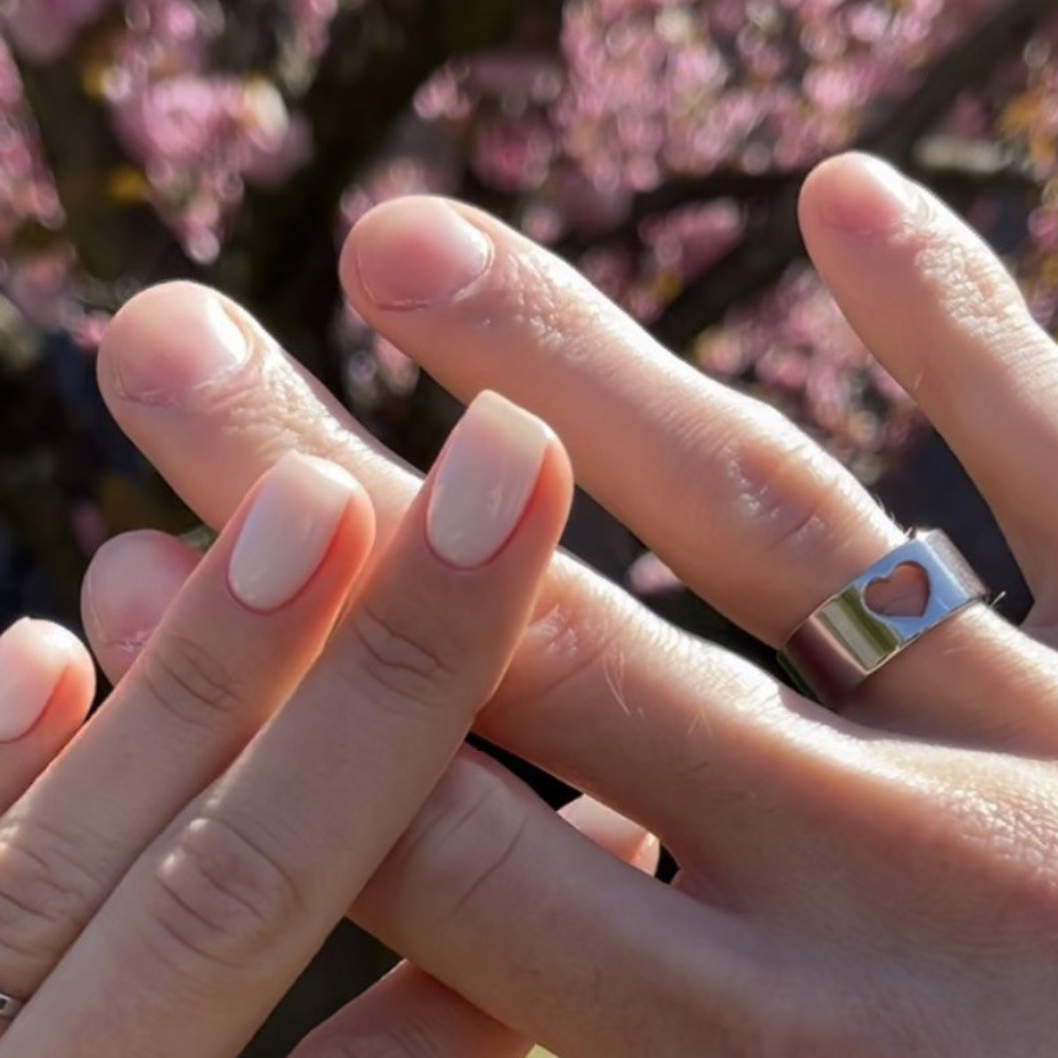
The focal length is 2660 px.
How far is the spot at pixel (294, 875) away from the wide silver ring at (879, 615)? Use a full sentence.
The actual distance between the spot at pixel (294, 875) and the wide silver ring at (879, 615) is close to 6.5 cm.
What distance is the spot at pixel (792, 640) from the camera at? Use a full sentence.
The depth at the spot at pixel (792, 640) is 27.6 cm.
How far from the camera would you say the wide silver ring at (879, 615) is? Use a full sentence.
The distance from the camera to the wide silver ring at (879, 615) comes out to 27.1 cm.
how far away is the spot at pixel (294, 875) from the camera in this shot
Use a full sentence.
The spot at pixel (294, 875) is at a depth of 26.0 cm.
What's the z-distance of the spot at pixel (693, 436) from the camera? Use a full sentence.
The spot at pixel (693, 436) sits 27.7 cm from the camera.
